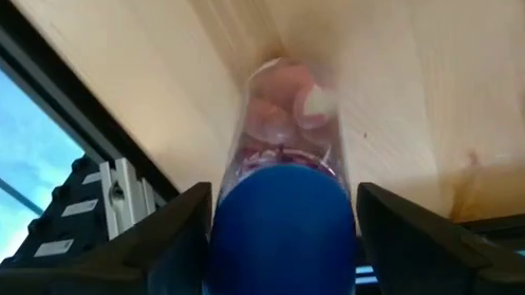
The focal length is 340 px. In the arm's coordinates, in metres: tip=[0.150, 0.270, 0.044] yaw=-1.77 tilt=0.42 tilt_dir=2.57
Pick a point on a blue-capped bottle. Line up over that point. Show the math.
Blue-capped bottle: at (282, 232)
Spot straight below the gripper: (301, 105)
Error right in the picture ≈ -0.001 m
Error up in the picture ≈ 0.017 m (measured parallel to the ground, though from here the point appears below the landing spot)
Picture right, in the arm's axes = (cos(yaw), sin(yaw)) = (cos(-1.77), sin(-1.77)) = (-0.198, -0.980)
Picture up, in the arm's axes = (-sin(yaw), cos(yaw)) = (0.980, -0.198)
Move = error right * picture right + error up * picture up = -0.001 * (-0.198, -0.980) + 0.017 * (0.980, -0.198) = (0.017, -0.002) m
New position = tip + move = (0.150, 0.270) + (0.017, -0.002) = (0.167, 0.268) m
Distance to move = sqrt(0.017^2 + (-0.002)^2) = 0.017 m
Already lined up (within 0.02 m)? 0.017 < 0.02, so yes
